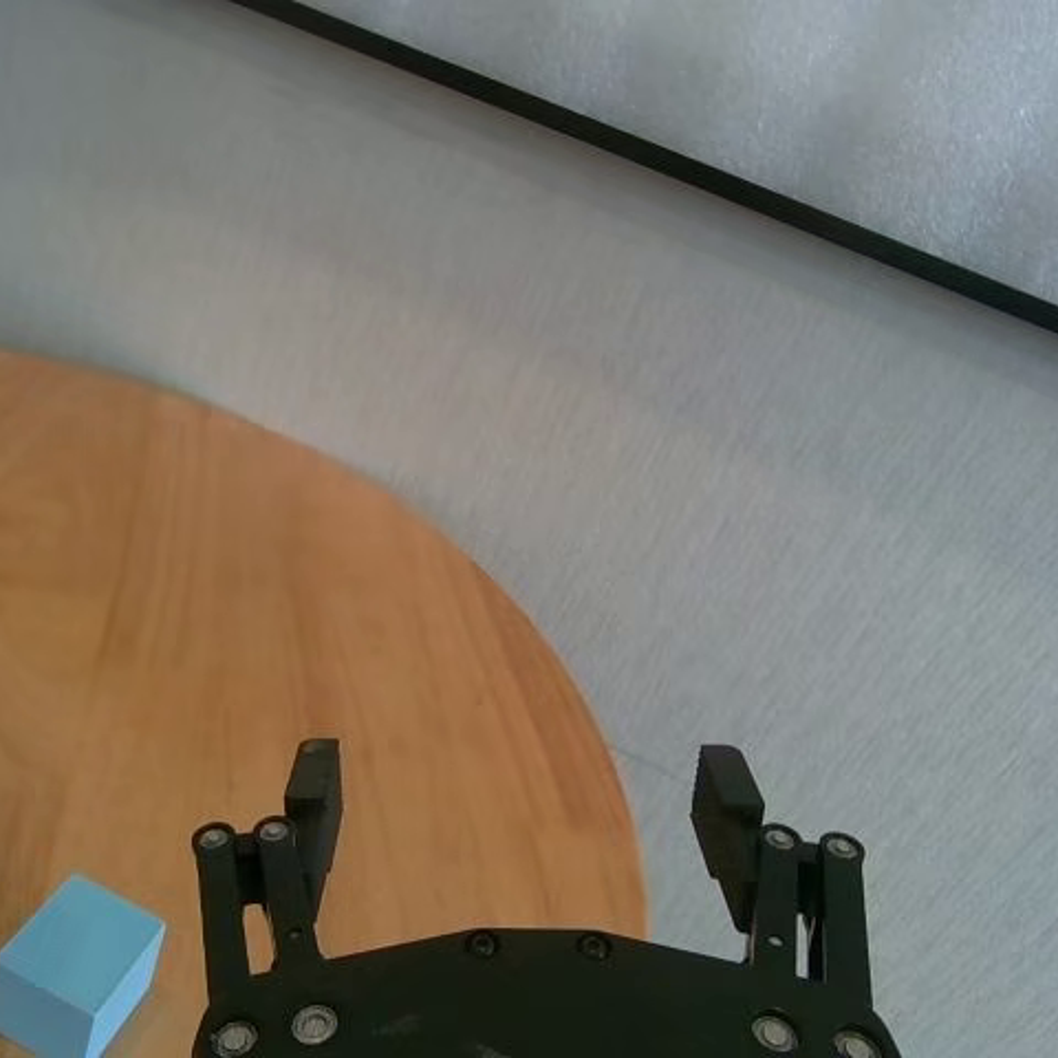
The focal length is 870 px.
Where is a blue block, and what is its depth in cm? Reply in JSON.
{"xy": [73, 970], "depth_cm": 21.8}
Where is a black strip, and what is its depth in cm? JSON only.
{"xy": [349, 34], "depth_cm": 45.3}
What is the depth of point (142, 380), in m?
0.605
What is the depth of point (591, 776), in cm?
39.6
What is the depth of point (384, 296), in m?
0.534
